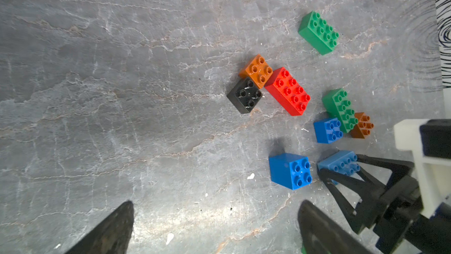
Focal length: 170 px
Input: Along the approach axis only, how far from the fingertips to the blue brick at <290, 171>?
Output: approximately 0.093 m
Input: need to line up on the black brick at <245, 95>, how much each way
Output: 0.037 m to the right / 0.010 m up
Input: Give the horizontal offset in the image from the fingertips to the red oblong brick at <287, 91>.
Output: 0.102 m to the right
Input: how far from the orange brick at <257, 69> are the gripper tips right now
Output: approximately 0.166 m
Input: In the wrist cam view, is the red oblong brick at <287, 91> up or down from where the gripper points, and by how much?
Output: 0.002 m up
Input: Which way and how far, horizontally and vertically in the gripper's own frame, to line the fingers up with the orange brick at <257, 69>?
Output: 0.054 m to the right / 0.033 m up
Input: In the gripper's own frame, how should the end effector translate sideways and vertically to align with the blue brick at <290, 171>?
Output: 0.092 m to the right / 0.068 m down
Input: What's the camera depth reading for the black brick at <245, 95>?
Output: approximately 0.207 m
